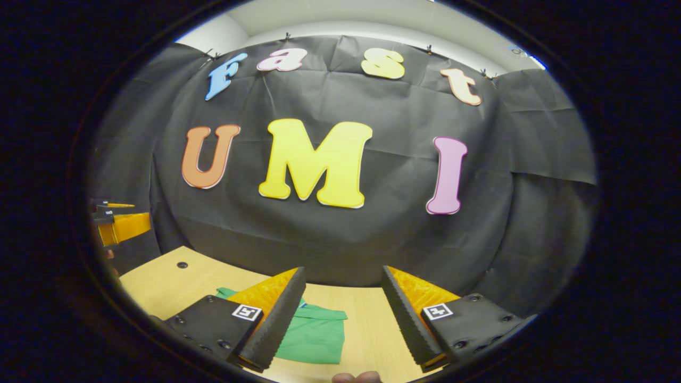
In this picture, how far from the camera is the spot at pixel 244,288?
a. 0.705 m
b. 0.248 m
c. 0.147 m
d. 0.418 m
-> d
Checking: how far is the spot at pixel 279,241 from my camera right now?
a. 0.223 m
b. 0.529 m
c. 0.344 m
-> b
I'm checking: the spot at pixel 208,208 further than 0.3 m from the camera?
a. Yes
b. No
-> a
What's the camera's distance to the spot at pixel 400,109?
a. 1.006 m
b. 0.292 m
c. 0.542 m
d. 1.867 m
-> c
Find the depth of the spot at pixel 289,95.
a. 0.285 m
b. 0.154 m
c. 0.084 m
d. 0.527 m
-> d
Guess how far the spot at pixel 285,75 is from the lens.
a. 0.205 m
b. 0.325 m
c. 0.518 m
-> c
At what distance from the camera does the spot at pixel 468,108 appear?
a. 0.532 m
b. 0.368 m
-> a
